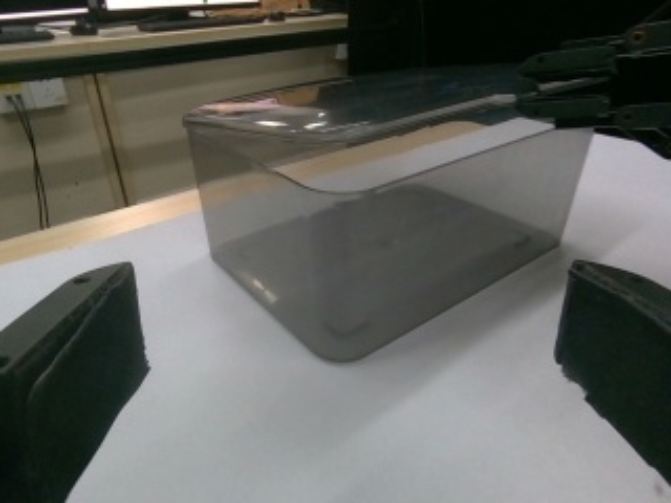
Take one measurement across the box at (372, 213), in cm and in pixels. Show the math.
True size ≈ 25.2 cm
Edge pixels: (211, 245), (579, 173)
Size in the image = sqrt((579 - 211)^2 + (245 - 173)^2) = 375 px
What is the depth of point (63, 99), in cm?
124.5
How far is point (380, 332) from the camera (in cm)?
24.3
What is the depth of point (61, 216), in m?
1.39
